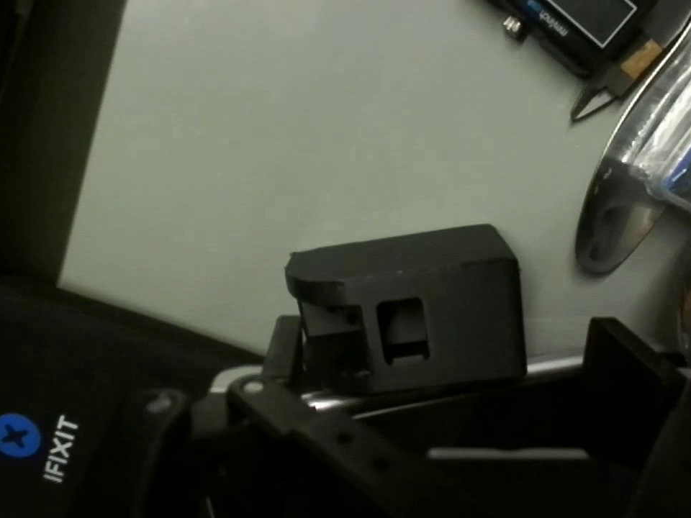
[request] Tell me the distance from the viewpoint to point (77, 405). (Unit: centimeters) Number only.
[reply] 21.6
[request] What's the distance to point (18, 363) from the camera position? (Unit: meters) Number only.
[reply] 0.211
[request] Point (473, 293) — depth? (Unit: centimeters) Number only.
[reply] 17.3
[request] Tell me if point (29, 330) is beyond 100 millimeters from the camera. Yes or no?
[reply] yes
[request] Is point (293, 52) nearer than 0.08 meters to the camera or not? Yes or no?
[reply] no
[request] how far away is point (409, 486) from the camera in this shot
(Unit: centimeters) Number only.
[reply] 7.8
